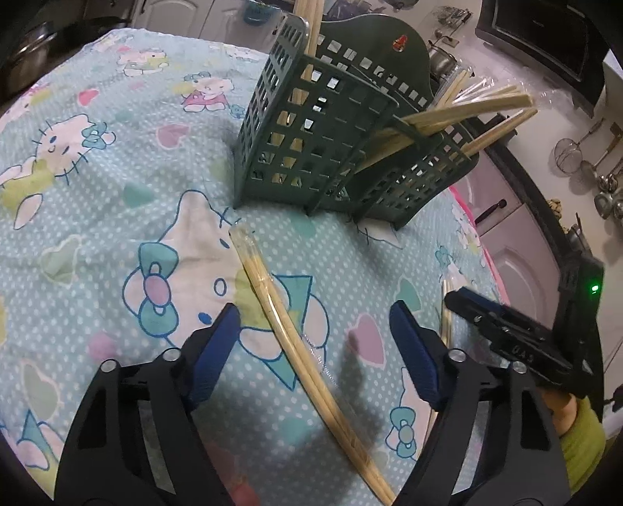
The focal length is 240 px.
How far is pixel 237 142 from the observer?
0.18 metres

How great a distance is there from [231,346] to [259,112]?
129 millimetres

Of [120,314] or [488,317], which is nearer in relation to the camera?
[120,314]

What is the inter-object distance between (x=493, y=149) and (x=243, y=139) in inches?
24.00

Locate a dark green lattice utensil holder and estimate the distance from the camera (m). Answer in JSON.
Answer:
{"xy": [311, 152], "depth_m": 0.137}

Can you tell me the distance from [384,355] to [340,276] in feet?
0.21

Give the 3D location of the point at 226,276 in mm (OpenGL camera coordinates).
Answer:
(-46, -15, -124)

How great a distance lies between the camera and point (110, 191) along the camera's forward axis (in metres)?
0.11

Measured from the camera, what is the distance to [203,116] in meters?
0.18

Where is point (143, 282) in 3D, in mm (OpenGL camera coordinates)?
(-84, -17, -99)

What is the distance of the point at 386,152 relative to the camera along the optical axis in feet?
0.49

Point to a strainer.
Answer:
(576, 155)

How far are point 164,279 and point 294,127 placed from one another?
0.10 metres

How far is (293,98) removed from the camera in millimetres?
105

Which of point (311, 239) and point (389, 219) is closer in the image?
point (311, 239)

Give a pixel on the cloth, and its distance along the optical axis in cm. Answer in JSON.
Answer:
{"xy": [116, 194], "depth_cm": 10.9}

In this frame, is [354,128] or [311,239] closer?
[354,128]

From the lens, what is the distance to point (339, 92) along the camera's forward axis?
102mm

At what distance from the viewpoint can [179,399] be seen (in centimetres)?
5.2

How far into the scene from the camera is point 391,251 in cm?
21.0
